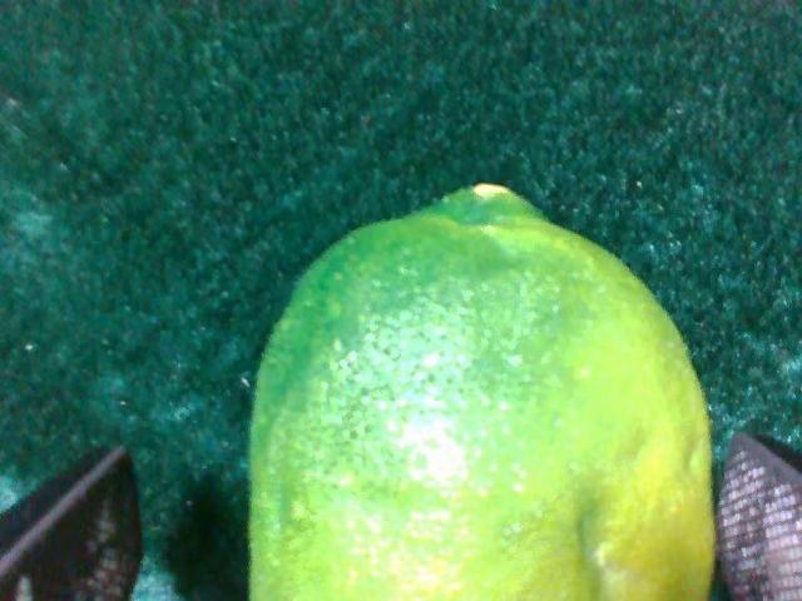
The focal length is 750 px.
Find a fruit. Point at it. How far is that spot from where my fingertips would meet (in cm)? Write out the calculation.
Where the fingertips would meet: pixel (427, 498), depth ≈ 12.0 cm
Fruit: pixel (480, 426), depth ≈ 7.7 cm
Forward = object depth - fingertip depth = 7.7 - 12.0 = -4.3 cm
Right of the fingertips ≈ 0.4 cm
Down from the fingertips ≈ -1.8 cm
Distance = √(forward² + right² + down²) = √((-4.3)² + 0.4² + (-1.8)²) = 4.7 cm
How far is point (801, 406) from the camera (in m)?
0.136
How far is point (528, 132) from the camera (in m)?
0.138
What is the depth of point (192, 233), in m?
0.141
